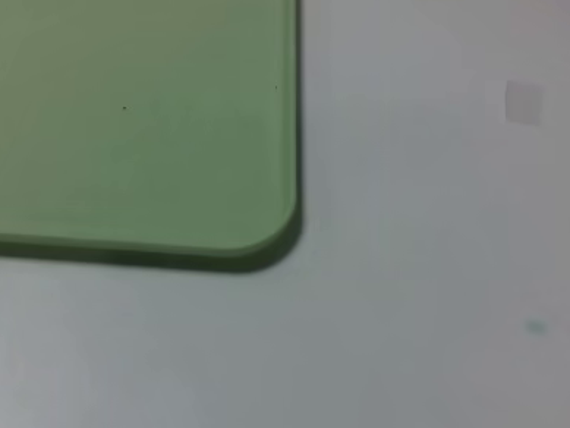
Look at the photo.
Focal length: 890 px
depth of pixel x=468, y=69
49.7 centimeters
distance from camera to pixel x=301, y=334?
39.2 centimeters
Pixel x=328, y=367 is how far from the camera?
38.5 centimeters
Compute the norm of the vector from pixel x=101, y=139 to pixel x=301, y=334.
13.9 centimeters
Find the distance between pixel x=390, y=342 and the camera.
39.6 centimeters
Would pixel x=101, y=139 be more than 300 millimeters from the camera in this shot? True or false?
true
